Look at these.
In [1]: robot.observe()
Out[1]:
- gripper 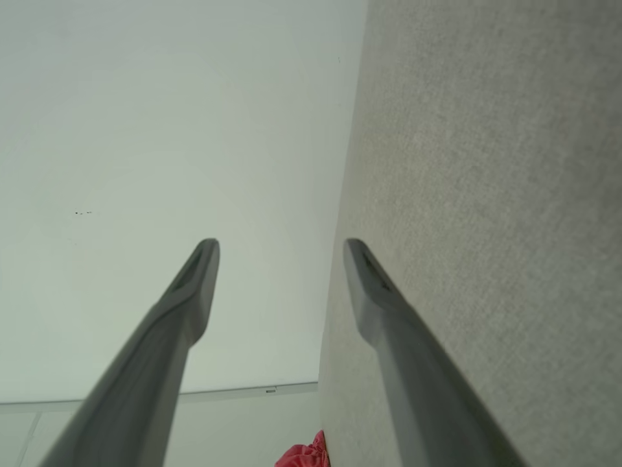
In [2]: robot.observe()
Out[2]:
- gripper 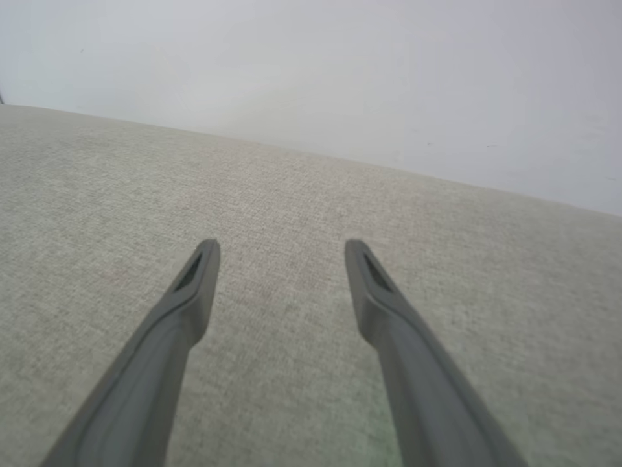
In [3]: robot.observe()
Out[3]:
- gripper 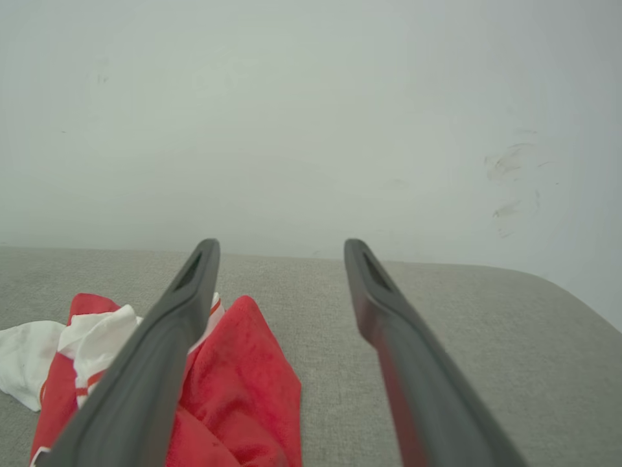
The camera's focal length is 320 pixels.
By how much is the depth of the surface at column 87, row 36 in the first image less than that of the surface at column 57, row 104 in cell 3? 92 millimeters
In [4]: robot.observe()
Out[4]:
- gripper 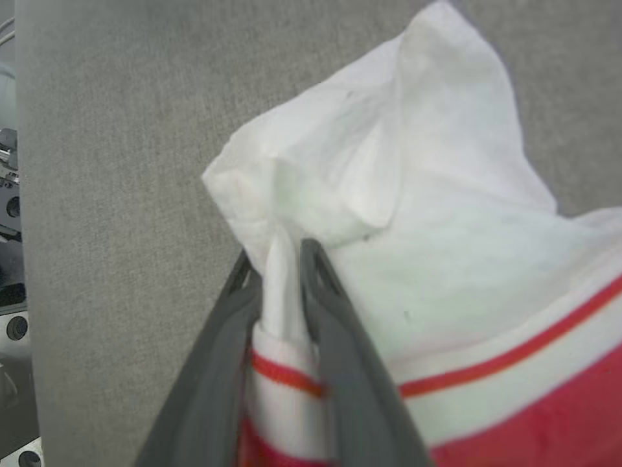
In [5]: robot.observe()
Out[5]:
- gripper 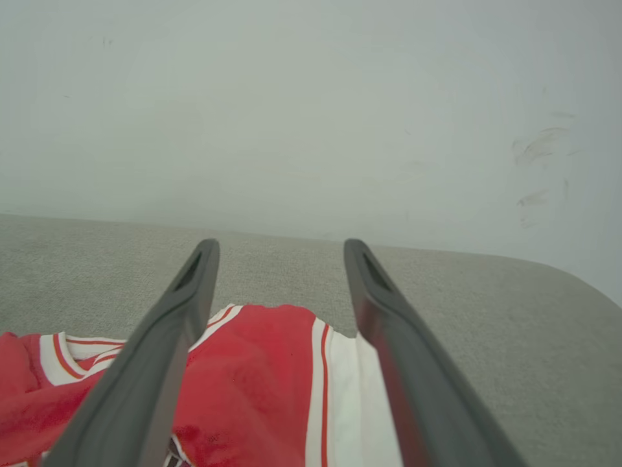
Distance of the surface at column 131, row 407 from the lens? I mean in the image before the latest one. 116 millimeters
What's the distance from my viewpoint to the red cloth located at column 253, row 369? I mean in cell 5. 194 millimeters
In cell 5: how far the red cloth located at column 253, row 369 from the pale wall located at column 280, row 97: 463 millimeters
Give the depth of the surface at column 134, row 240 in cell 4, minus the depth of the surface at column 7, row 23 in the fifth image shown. -363 millimeters
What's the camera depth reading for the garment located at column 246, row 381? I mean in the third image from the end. 222 millimeters
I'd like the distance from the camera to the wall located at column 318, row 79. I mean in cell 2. 440 millimeters
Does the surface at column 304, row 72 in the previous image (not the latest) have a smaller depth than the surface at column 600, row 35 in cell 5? yes
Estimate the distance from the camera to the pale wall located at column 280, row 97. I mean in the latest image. 532 millimeters
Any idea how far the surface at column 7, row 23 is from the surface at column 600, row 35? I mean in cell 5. 981 millimeters
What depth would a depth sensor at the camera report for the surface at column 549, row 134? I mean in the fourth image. 115 millimeters
